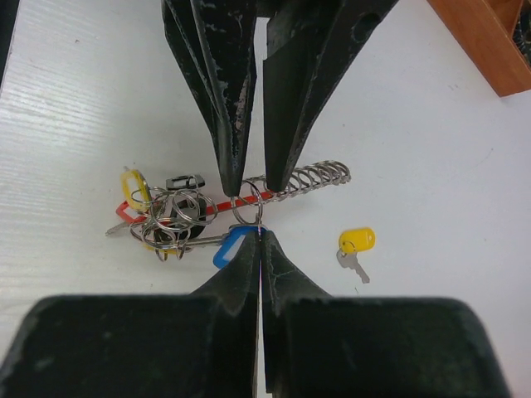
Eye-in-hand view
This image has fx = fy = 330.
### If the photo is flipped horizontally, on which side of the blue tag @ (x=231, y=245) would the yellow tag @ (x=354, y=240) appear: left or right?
left

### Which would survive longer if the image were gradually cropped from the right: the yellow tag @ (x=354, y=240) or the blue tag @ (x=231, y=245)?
the blue tag

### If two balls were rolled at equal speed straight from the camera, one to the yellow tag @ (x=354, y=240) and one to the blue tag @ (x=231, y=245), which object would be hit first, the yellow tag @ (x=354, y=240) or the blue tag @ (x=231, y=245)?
the blue tag

